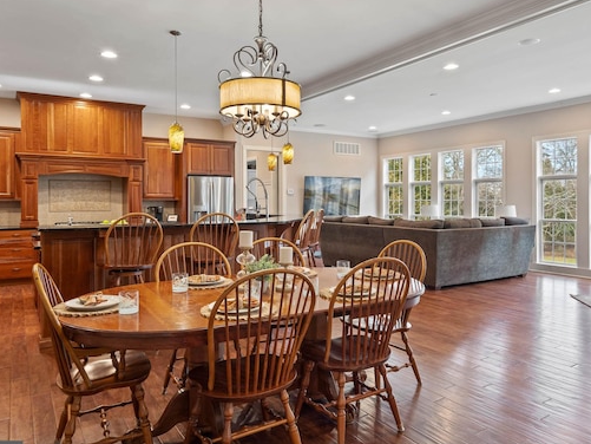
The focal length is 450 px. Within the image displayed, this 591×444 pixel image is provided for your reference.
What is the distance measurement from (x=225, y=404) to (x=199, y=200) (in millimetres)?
6293

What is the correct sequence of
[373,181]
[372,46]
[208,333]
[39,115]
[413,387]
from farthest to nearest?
[373,181] > [39,115] > [372,46] > [413,387] > [208,333]

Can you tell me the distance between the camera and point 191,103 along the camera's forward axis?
743 cm

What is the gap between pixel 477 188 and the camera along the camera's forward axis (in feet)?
28.3

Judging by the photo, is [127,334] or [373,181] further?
[373,181]

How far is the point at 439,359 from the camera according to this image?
3442 mm

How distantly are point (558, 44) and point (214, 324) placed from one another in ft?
14.7

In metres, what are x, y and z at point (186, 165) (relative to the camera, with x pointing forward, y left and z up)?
(7.97, 1.87, 0.97)

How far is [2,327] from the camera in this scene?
456cm

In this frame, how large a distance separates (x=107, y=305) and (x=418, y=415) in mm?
1779

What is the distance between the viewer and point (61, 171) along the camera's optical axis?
22.6 ft

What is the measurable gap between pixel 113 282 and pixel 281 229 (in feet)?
6.16

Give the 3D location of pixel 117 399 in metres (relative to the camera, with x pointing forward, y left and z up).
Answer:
(2.91, 1.11, -1.11)

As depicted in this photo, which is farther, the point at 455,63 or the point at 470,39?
the point at 455,63

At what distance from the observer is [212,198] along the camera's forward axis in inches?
319

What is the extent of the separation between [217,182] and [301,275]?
21.3 ft

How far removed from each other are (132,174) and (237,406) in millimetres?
5553

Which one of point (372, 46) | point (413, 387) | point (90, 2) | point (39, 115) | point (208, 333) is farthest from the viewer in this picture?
point (39, 115)

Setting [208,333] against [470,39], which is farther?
[470,39]

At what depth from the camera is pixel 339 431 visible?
2.23m

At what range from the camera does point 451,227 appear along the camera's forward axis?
607 centimetres

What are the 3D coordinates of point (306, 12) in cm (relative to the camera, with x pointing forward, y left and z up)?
(384, -9, 178)

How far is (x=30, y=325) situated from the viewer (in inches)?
182
